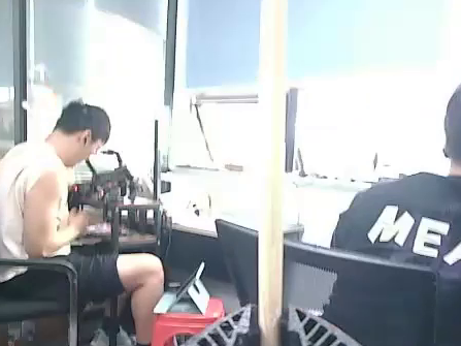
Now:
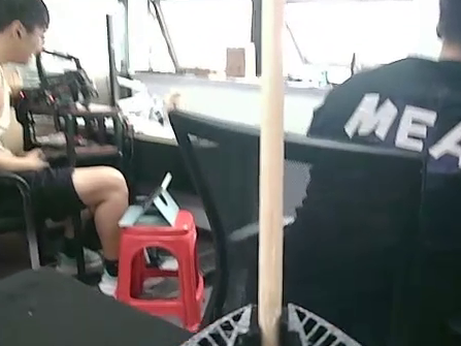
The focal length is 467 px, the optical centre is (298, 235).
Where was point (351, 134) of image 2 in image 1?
[373, 240]
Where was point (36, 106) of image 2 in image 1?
[87, 199]
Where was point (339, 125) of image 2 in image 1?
[363, 232]
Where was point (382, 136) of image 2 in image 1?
[401, 243]
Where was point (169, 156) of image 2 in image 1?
[203, 245]
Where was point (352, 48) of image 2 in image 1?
[374, 150]
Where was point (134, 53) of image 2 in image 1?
[174, 149]
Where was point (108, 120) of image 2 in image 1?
[149, 211]
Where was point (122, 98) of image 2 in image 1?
[163, 192]
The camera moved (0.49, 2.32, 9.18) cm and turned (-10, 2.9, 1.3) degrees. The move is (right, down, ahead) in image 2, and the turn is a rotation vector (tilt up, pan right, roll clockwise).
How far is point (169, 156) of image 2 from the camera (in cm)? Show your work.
Match in image 1: (203, 245)
Lens distortion: small
Without the rotation = (203, 245) rotated by (10, -2.9, -1.3) degrees = (176, 165)
Shift in y = 165 − 156 = 9 px, too small to triangulate
Depth ≈ 197.4 cm
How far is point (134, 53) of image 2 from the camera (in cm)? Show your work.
Match in image 1: (174, 149)
Lens distortion: small
Without the rotation = (174, 149) rotated by (10, -2.9, -1.3) degrees = (138, 62)
Shift in y = 62 − 53 = 9 px, too small to triangulate
Depth ≈ 236.6 cm
